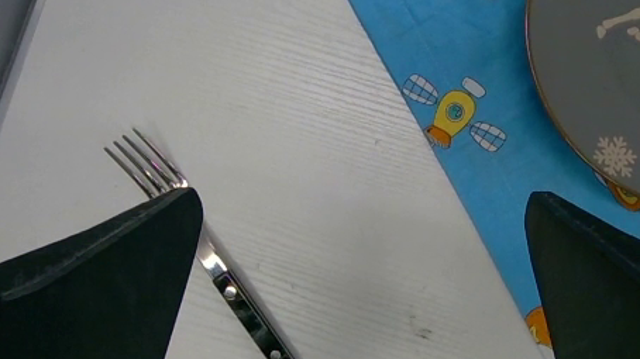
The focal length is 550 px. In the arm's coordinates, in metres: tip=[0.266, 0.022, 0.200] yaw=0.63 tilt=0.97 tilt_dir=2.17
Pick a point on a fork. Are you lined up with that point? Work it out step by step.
Fork: at (140, 158)
Going straight down, the gripper lands at: (360, 191)
Gap right in the picture ≈ -0.135 m
Gap up in the picture ≈ 0.020 m
Picture right, in the arm's axes = (cos(yaw), sin(yaw)) = (cos(0.63), sin(0.63)) = (0.808, 0.589)
Picture up, in the arm's axes = (-sin(yaw), cos(yaw)) = (-0.589, 0.808)
Move = gap right · picture right + gap up · picture up = -0.135 · (0.808, 0.589) + 0.020 · (-0.589, 0.808) = (-0.121, -0.063) m
New position = tip + move = (0.266, 0.022) + (-0.121, -0.063) = (0.145, -0.041) m
Length of the move = √((-0.121)² + (-0.063)²) = 0.136 m
Lined up (within 0.02 m)? 0.136 ≥ 0.02, so no
